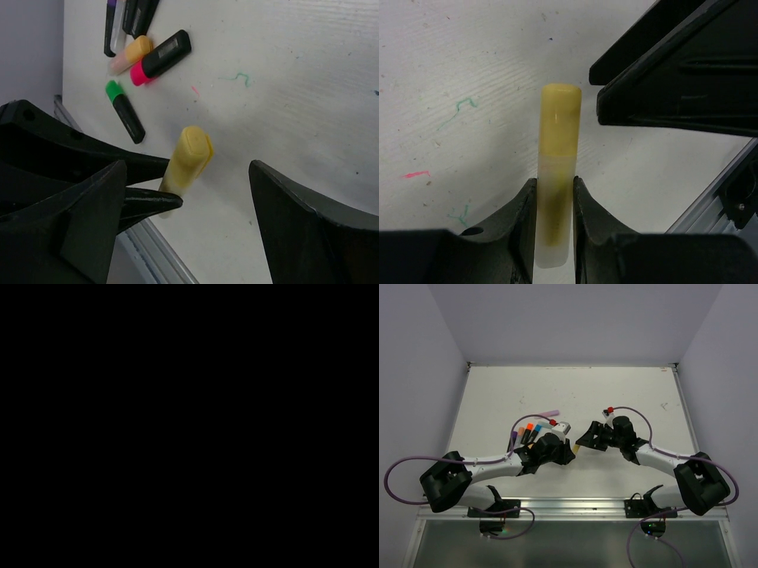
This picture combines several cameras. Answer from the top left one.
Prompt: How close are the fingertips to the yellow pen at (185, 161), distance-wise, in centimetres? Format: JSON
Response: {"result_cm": 1.1}

